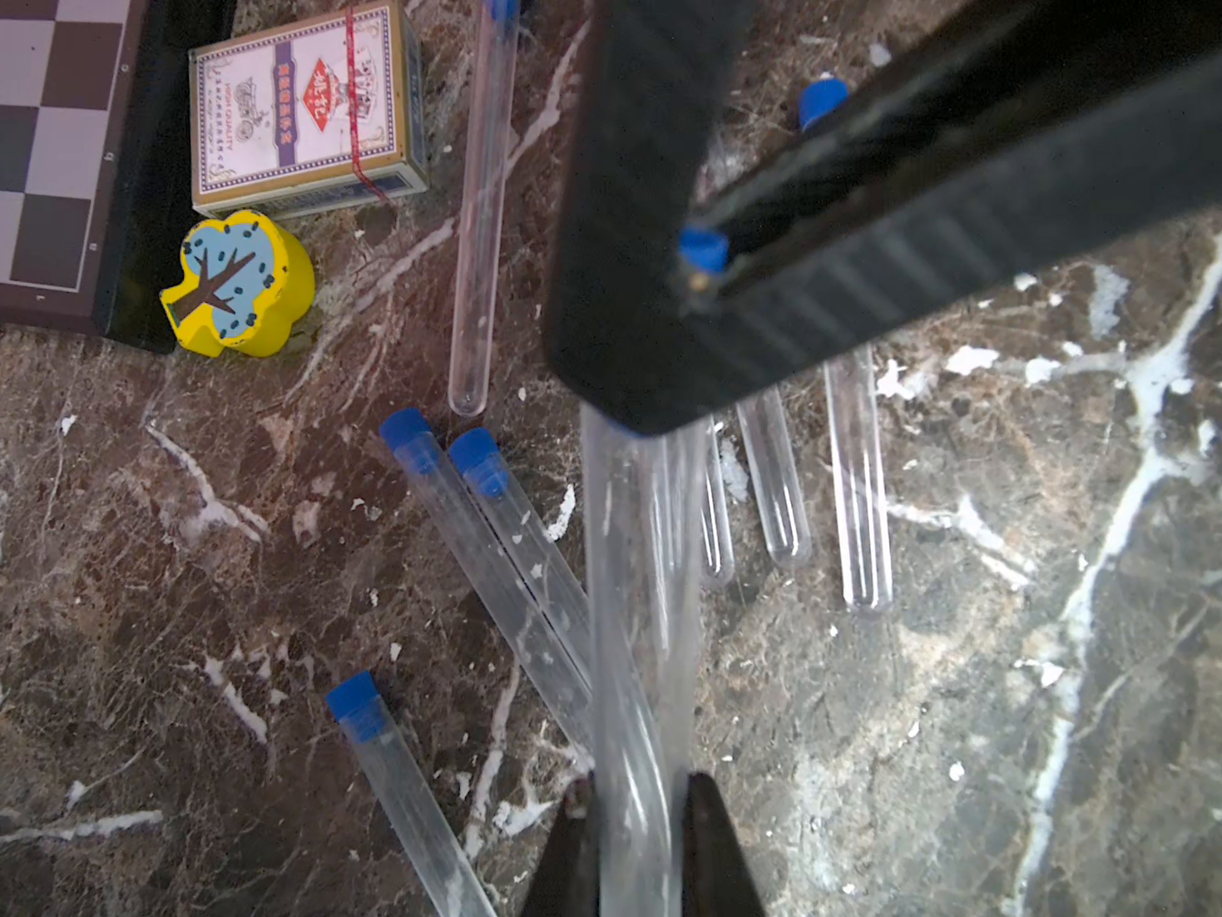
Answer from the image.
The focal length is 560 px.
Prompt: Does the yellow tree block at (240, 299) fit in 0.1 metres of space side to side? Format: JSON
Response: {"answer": true}

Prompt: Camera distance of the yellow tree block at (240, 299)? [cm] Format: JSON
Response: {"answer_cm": 21.1}

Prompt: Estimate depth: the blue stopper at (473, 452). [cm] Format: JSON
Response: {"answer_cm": 19.5}

